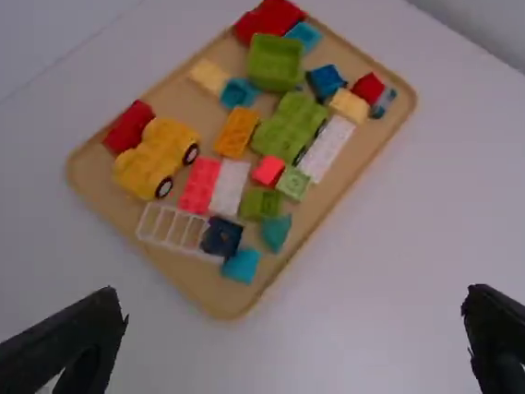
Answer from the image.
Where does the pale yellow block at 350,105 sit, left or right, with respect to the gripper?
A. left B. right
Answer: B
Where does the red block at 124,136 sit, left or right, with respect to the gripper?
A. left B. right
Answer: A
Quick check: fingertips to the pale yellow block at 350,105, along the approach axis, how far?
A. 36.9 cm B. 71.2 cm
Answer: A
How far to go forward till I'm level with the red block at 124,136?
A. 30.5 cm B. 55.3 cm
Answer: A
